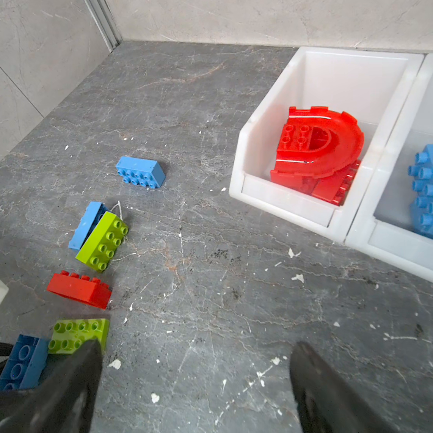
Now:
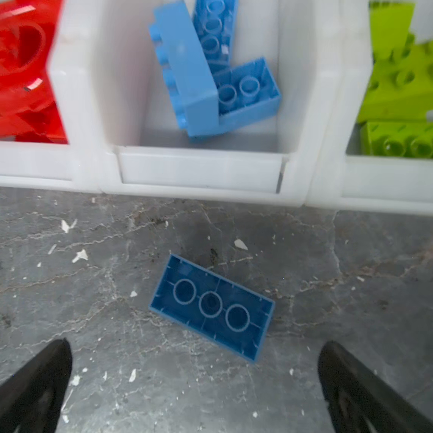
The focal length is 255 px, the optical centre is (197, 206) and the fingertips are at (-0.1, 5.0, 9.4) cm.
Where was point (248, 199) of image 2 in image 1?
out of view
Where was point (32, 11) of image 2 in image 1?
[320, 119]
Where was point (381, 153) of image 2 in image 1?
out of view
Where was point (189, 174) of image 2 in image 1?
[430, 259]
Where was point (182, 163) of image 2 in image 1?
[428, 250]
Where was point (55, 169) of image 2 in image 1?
[317, 216]
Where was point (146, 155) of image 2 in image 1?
[397, 233]
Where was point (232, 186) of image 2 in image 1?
out of view
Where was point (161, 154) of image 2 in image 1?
[412, 237]
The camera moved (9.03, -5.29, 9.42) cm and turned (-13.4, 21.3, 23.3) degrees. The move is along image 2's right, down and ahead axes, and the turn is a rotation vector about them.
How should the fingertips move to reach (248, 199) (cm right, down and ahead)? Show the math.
Match in image 1: out of view, so can't triangulate
Estimated depth ≈ 14.5 cm
Right of the camera = (x - centre x) * depth / focal length = (248 - 197) * 14.5 / 255 = 2.9 cm
Down from the camera = (y - centre y) * depth / focal length = (199 - 206) * 14.5 / 255 = -0.4 cm
Offset = (right, down, depth) - fingertips = (2.9, -0.4, 14.5) - (-0.1, 5.0, 9.4) = (3.0, -5.4, 5.1) cm
Between the fingers? no
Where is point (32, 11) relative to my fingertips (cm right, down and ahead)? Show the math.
Match in image 1: (320, 119)
Lens distortion: small
With the camera's turn undone = (320, 119) rotated by (13.4, -21.3, -23.3) degrees = (170, 30)
Shift in x = 170 - 32 = 138 px
Pixels from centre = 170 - 197 = -27 px
Depth = (focal length * move right - pixels from centre * move ahead) / shift = (255 * 9.03 - (-27) * 9.42) / 138 = (2302.65 - (-254.34)) / 138 = 2556.99 / 138 = 18.5 cm
Right of the camera ≈ -11.9 cm
Down from the camera ≈ -13.3 cm
Offset = (right, down, depth) - fingertips = (-11.9, -13.3, 18.5) - (-0.1, 5.0, 9.4) = (-11.8, -18.3, 9.1) cm
Between the fingers? no
